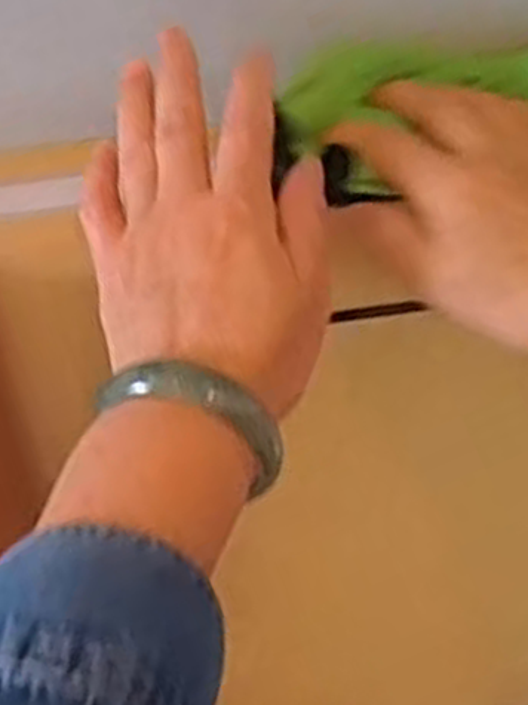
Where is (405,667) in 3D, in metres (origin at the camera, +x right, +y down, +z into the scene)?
(0.097, 0.216, 0.775)

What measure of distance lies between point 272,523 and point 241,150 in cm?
31.8

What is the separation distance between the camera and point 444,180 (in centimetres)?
43.0

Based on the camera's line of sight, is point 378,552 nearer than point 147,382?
No

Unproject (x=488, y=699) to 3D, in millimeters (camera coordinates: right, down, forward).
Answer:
(159, 246, 802)

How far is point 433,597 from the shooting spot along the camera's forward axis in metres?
0.72

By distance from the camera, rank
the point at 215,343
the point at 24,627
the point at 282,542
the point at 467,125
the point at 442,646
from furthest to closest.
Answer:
1. the point at 442,646
2. the point at 282,542
3. the point at 467,125
4. the point at 215,343
5. the point at 24,627

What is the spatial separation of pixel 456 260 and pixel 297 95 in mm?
115

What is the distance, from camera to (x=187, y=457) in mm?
360

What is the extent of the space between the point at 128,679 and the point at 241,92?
0.22 metres

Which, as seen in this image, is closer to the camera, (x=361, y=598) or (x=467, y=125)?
(x=467, y=125)

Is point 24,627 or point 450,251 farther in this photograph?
point 450,251

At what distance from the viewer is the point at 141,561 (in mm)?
329

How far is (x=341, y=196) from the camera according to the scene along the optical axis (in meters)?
0.46

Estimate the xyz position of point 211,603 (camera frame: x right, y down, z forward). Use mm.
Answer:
(-16, 77, 344)

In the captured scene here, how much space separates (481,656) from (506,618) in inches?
1.83

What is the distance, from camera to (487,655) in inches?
30.40

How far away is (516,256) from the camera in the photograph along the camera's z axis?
0.40m

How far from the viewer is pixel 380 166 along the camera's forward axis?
0.45 meters

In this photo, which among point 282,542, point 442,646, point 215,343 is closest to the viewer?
point 215,343

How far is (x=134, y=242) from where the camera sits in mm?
418

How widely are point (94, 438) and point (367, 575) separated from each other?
374 mm

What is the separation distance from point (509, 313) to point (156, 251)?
12.8 cm
